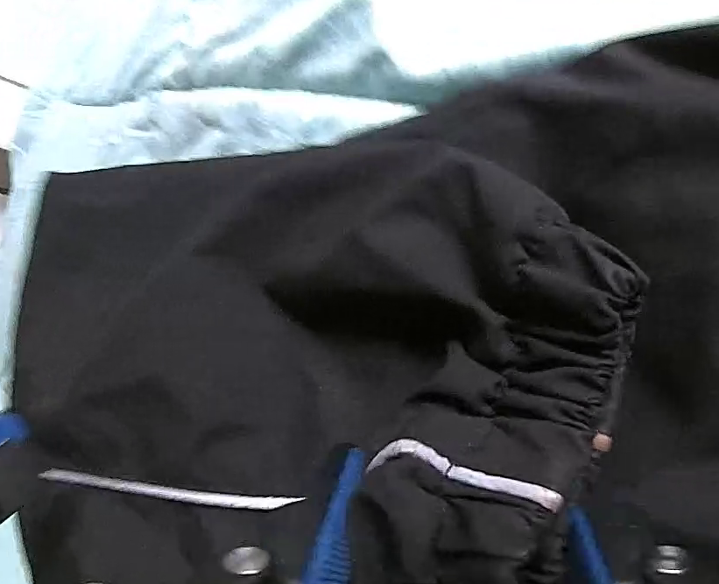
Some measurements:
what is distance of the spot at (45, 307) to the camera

20.9cm or so.

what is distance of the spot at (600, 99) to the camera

12.8cm or so.

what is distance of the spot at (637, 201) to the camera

12.2cm or so.

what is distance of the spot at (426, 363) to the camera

13.9cm or so.

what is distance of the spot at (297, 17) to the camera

26.4cm or so.

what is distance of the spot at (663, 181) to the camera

11.8cm or so.

